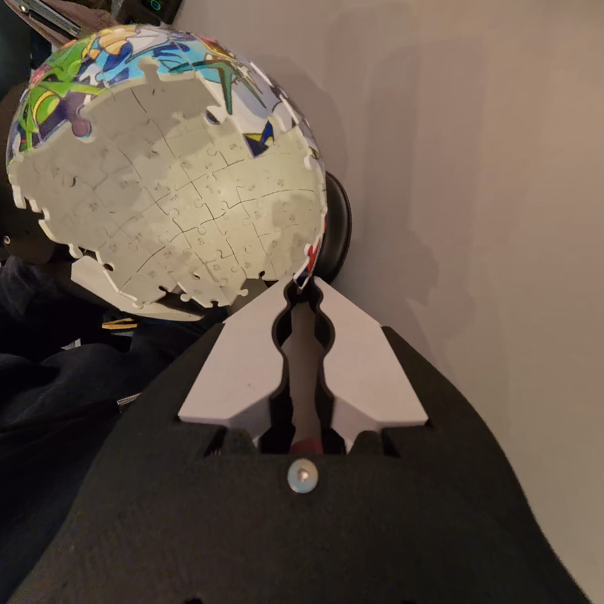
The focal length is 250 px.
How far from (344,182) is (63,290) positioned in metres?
0.347

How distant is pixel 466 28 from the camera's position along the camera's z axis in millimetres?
109

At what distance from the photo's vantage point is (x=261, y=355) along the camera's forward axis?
8.2 cm

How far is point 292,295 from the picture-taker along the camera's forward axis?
12.5cm

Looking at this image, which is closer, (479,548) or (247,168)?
(479,548)

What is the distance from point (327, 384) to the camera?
73mm

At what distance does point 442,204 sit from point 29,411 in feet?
0.995

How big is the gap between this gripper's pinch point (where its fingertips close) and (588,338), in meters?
0.119

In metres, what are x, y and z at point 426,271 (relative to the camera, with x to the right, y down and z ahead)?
(0.058, -0.014, 0.119)

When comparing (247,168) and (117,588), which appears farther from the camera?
(247,168)

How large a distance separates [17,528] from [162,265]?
0.549ft

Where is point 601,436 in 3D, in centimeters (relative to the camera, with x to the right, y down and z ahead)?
(9.5, 4.3, 8.1)

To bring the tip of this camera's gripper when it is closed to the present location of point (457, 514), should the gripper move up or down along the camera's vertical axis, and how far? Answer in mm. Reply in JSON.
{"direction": "down", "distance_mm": 52}

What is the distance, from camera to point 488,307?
10.2 cm

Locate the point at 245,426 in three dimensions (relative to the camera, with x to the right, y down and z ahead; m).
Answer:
(-0.015, 0.032, 0.066)

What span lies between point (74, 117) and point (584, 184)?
0.571 ft

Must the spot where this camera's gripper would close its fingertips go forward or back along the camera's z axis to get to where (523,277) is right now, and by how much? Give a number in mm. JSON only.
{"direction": "back", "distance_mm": 58}

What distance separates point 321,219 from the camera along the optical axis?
114 mm

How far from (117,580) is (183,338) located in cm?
29.5

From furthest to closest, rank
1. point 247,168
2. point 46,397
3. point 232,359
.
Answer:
point 46,397
point 247,168
point 232,359

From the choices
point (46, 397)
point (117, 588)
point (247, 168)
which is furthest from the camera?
point (46, 397)

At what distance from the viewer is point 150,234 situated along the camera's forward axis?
0.142 m

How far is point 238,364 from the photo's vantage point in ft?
0.259

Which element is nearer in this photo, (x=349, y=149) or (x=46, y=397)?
(x=349, y=149)

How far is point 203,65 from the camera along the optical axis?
8.0 centimetres

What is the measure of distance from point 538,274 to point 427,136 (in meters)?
0.078

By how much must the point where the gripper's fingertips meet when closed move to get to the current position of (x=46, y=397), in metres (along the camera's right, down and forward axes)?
(-0.201, 0.090, 0.047)
